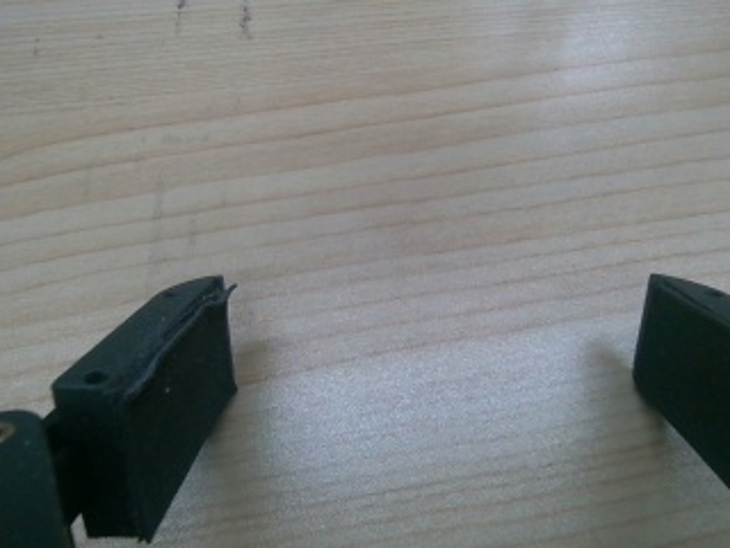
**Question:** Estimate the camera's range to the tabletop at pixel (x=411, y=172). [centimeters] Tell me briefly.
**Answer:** The camera is 13.1 centimeters from the tabletop at pixel (x=411, y=172).

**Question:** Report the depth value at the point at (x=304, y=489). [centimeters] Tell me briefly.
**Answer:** Roughly 9.8 centimeters from the viewpoint.

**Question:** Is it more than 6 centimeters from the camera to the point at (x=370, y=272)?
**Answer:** yes

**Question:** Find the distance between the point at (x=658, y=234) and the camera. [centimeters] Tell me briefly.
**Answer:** It's roughly 12.0 centimeters from the lens.

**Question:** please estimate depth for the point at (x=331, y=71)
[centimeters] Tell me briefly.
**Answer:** Somewhere near 14.9 centimeters.

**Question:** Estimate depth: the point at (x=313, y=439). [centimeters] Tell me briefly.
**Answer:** Estimated at 10.3 centimeters.

